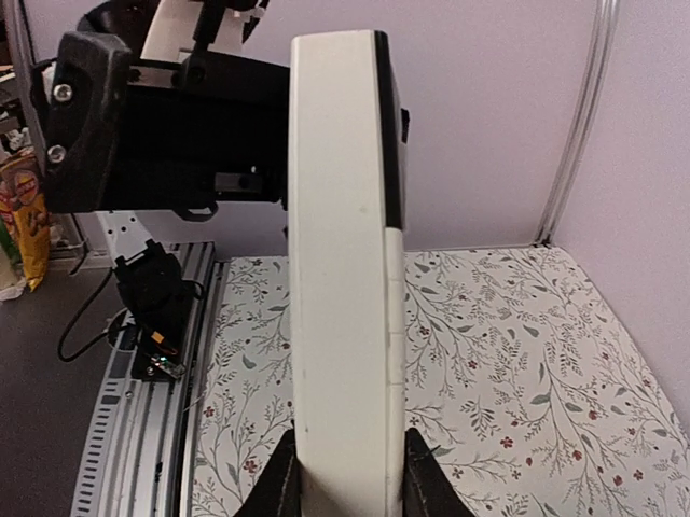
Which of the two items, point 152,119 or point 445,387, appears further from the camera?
point 445,387

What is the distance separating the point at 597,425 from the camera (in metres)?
0.394

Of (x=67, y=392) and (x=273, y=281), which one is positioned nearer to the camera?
(x=67, y=392)

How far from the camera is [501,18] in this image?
0.489 meters

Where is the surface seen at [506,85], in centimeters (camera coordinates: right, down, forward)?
(28.4, -30.4, 56.5)

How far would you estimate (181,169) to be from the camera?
0.455 ft

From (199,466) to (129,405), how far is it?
136 mm

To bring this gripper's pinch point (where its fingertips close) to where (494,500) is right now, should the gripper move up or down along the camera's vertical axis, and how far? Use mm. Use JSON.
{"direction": "down", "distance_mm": 226}

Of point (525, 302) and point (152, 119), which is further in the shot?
point (525, 302)

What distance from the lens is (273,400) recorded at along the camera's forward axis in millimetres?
438

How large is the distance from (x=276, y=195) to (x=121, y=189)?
76mm

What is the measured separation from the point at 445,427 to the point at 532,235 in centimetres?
54.8

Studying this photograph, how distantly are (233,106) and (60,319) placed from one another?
0.603 metres

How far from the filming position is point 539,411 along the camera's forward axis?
0.422 m

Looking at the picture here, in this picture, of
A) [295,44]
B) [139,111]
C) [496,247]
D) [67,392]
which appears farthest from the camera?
[496,247]

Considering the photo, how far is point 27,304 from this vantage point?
521 mm

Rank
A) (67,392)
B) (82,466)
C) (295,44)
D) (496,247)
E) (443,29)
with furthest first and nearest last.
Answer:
1. (496,247)
2. (443,29)
3. (67,392)
4. (82,466)
5. (295,44)

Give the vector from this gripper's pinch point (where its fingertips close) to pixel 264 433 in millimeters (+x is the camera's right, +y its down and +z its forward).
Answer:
(-100, 160, 306)

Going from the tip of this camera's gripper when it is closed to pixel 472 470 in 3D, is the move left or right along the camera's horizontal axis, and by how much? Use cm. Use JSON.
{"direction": "right", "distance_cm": 14.7}

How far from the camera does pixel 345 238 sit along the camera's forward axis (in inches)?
3.06

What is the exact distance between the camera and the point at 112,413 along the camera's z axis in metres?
0.391

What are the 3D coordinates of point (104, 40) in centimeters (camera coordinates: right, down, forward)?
(-6.9, -6.2, 7.7)

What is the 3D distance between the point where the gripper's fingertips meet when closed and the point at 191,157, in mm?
124

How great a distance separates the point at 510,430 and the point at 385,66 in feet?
1.534

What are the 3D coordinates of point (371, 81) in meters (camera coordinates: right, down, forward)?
(0.006, -0.041, 0.079)

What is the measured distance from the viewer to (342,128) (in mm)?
79

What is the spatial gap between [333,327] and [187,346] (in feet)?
1.604
